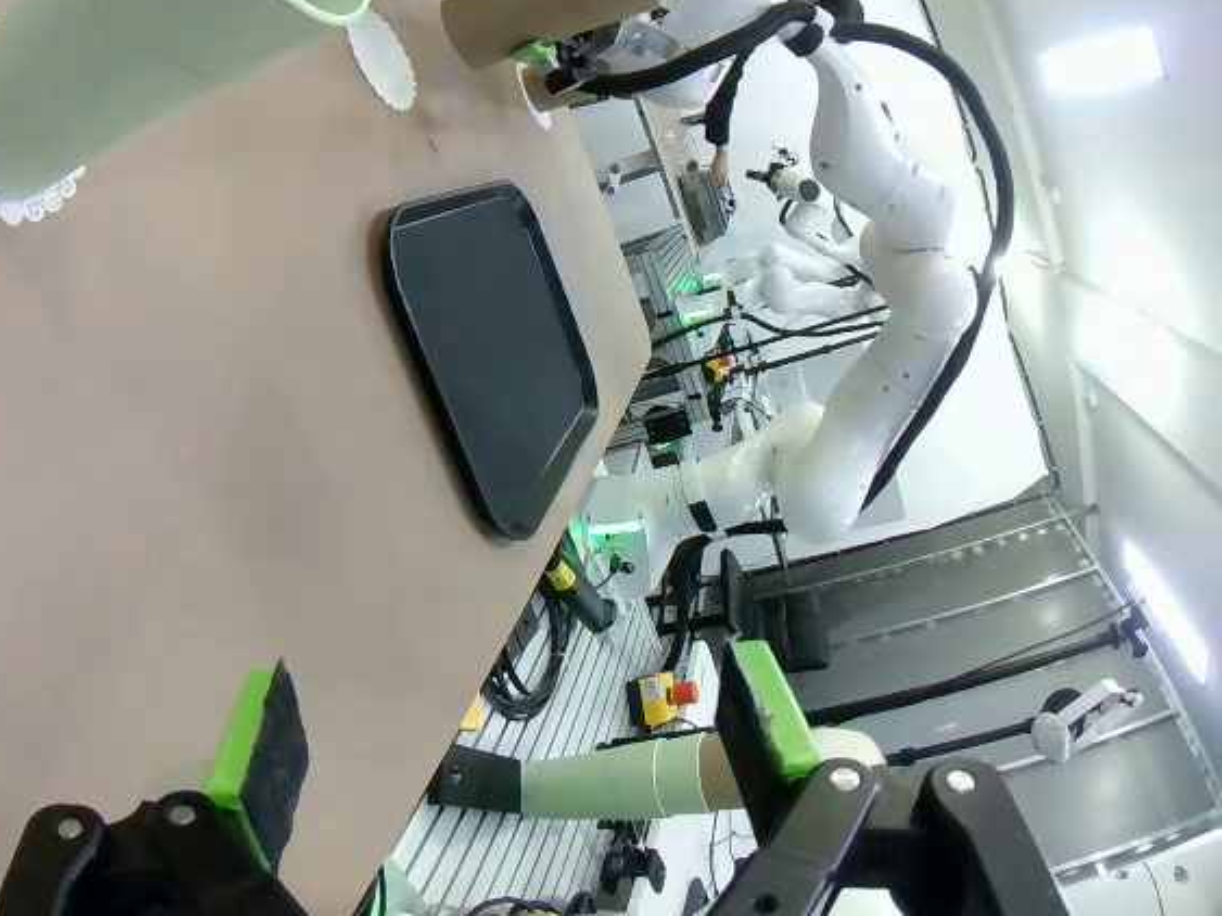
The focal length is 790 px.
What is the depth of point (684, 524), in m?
0.993
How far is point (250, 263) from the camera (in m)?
0.404
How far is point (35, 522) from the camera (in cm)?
23.8
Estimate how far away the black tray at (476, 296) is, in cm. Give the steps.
Real size ≈ 28.6 cm
Edge pixels: (440, 196), (554, 496)
Size in the image = √((554 - 440)² + (496 - 196)²) = 321 px
Depth = focal length × real size / size in the image = 790 × 28.6 / 321 = 70.4 cm
